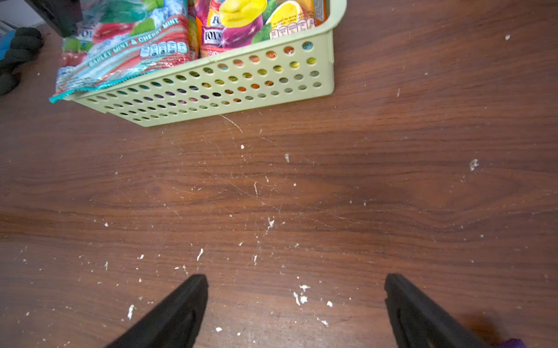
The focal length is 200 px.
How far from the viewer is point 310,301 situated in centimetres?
17.8

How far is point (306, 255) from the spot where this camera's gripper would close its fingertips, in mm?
97

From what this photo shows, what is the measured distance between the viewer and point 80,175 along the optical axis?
313mm

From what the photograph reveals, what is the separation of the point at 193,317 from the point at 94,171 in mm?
348

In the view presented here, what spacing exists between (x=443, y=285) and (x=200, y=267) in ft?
0.744

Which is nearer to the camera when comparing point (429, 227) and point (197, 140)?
point (429, 227)

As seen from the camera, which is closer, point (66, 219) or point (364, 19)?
point (364, 19)

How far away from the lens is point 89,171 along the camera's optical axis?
30.9 cm

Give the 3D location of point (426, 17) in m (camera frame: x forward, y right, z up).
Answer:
(0.206, 0.149, 0.155)

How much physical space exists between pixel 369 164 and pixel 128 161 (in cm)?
32.8

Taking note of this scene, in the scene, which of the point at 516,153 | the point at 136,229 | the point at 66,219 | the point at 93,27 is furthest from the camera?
the point at 66,219

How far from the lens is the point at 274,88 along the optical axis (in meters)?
0.197

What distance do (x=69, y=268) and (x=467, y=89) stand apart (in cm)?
51.6

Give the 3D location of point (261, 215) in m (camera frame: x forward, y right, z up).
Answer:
(0.210, -0.025, -0.040)

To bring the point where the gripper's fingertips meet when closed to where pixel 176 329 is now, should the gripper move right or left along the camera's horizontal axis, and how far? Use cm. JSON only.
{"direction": "left", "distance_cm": 4.1}

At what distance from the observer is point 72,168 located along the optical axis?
12.73 inches

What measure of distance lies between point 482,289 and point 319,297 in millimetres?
122

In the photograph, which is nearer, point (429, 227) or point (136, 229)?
point (429, 227)

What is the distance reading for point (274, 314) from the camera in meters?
0.184

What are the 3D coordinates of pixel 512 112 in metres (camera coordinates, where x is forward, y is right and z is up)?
(0.165, 0.193, 0.050)

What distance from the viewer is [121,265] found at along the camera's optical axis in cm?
24.8

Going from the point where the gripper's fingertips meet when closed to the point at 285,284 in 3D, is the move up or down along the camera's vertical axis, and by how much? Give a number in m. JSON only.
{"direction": "down", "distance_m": 0.047}

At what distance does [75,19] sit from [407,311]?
13.56 inches

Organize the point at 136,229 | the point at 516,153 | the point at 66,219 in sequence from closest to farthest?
the point at 516,153
the point at 136,229
the point at 66,219

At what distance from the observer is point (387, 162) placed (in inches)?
7.25

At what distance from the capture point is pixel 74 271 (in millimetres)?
268

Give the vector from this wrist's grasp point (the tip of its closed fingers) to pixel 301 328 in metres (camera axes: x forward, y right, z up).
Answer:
(0.080, 0.014, -0.078)
